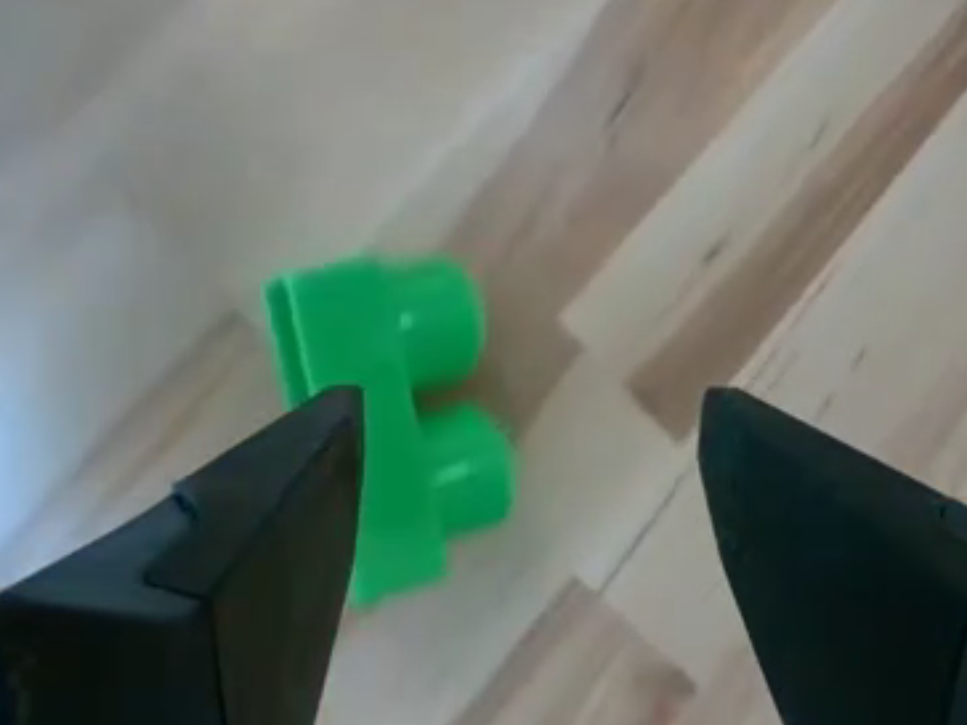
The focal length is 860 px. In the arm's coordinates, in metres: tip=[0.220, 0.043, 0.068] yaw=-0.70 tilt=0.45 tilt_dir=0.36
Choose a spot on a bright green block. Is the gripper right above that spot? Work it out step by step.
Bright green block: at (375, 322)
Where the gripper would land: (441, 388)
Error right in the image ≈ -0.014 m
Error up in the image ≈ 0.014 m
Image right, in the arm's axes = (cos(yaw), sin(yaw)) = (cos(-0.70), sin(-0.70)) = (0.765, -0.644)
Image up, in the arm's axes = (-sin(yaw), cos(yaw)) = (0.644, 0.765)
Move = error right * image right + error up * image up = -0.014 * (0.765, -0.644) + 0.014 * (0.644, 0.765) = (-0.002, 0.020) m
New position = tip + move = (0.220, 0.043) + (-0.002, 0.020) = (0.218, 0.063) m
Length of the move = sqrt((-0.002)^2 + 0.020^2) = 0.02010 m
Lined up (within 0.02 m)? 0.02010 >= 0.02, so no
